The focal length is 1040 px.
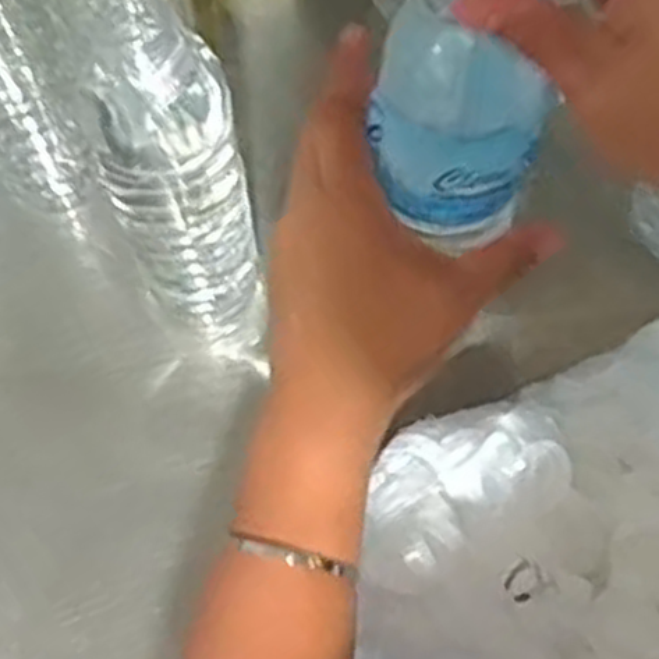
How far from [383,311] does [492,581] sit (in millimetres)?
122

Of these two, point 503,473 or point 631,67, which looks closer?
point 631,67

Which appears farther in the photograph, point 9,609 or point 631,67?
point 9,609

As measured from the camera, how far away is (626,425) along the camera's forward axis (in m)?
0.472

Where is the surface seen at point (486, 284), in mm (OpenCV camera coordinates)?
(61, -17, 407)

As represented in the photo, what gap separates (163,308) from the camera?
0.560 metres

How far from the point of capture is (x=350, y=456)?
381 millimetres

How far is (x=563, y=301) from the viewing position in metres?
0.602

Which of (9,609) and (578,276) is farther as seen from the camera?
(578,276)

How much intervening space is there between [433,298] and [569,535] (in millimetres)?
123

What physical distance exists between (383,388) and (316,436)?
0.033 m

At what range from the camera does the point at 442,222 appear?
0.410 m

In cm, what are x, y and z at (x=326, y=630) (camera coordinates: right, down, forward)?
(-0.1, 10.3, 34.8)

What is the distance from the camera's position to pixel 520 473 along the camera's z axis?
0.430 meters

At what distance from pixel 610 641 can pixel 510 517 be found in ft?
0.223

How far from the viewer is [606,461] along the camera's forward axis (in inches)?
18.25

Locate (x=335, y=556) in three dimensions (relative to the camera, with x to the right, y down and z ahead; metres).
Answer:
(0.002, 0.081, 0.366)

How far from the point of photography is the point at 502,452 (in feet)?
1.432

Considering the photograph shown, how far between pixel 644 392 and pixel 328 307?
0.176m

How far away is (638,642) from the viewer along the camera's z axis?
43.0 cm

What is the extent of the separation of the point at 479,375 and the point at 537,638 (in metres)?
0.275

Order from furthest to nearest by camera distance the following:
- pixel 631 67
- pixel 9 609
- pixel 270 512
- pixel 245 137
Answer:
1. pixel 245 137
2. pixel 9 609
3. pixel 270 512
4. pixel 631 67

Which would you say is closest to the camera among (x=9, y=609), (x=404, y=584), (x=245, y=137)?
(x=404, y=584)
